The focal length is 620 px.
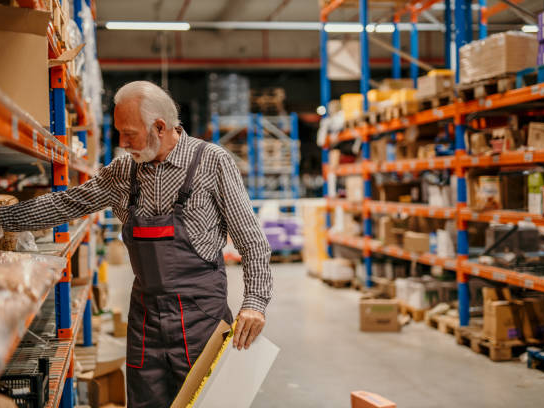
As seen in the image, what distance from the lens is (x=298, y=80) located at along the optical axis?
22048 mm

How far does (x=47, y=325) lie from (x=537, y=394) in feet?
11.5

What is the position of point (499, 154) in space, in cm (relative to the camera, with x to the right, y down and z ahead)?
(205, -45, 562)

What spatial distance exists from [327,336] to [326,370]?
124cm

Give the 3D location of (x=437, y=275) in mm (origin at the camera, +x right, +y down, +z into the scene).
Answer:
(2050, 886, 7726)

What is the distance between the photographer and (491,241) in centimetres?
683

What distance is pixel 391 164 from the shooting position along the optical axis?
7901 mm

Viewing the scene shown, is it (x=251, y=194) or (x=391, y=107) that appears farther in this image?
(x=251, y=194)

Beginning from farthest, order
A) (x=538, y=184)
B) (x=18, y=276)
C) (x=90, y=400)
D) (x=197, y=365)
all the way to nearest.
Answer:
(x=538, y=184), (x=90, y=400), (x=197, y=365), (x=18, y=276)

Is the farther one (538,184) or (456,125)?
(456,125)

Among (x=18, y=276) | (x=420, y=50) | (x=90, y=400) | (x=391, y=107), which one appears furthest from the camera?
(x=420, y=50)

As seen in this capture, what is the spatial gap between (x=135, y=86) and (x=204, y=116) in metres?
16.8

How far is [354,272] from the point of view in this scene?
9815 mm

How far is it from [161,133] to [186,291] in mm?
675

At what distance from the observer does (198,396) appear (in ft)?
7.52

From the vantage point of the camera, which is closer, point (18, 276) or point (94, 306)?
point (18, 276)

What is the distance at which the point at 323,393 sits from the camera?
4825 millimetres

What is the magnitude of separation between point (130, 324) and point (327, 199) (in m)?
7.92

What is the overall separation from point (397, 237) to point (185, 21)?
35.7ft

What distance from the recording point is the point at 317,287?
9751 mm

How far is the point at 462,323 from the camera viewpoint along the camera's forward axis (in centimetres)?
619

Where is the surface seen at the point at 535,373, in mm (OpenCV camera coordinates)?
(2172, 1397, 5144)

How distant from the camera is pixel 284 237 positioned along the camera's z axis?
12469 millimetres
